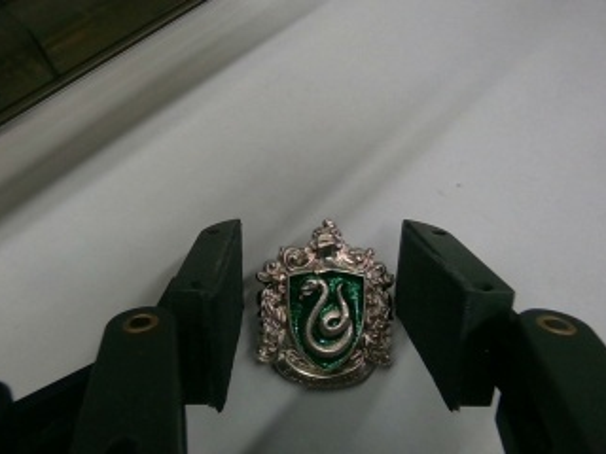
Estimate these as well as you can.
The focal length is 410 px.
> Of the surface at (199, 122) and the surface at (305, 436), which has the smaller depth? Reply in plain English.
The surface at (199, 122) and the surface at (305, 436) differ in depth, and the closer of them is the surface at (305, 436).
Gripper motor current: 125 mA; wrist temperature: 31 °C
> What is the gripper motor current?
125 mA
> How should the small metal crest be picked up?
Gently, by its side edges
> how far apart the surface at (269, 241) and the little green-and-silver crest badge at pixel (324, 305)
Use centimeters. Reply in plain English.
As the crow flies, the surface at (269, 241) to the little green-and-silver crest badge at pixel (324, 305) is 2.9 cm.
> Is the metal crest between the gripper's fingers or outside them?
Between
> Find the distance between the little green-and-silver crest badge at pixel (324, 305) and the camera. Use centimeters. Reply in plain English.
The little green-and-silver crest badge at pixel (324, 305) appears at a camera distance of 10.2 cm.
> Estimate how far from the lens the surface at (529, 52) is. Use centimeters. Reply in plain English.
The surface at (529, 52) lies at roughly 16.0 cm from the camera.
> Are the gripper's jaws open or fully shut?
Open
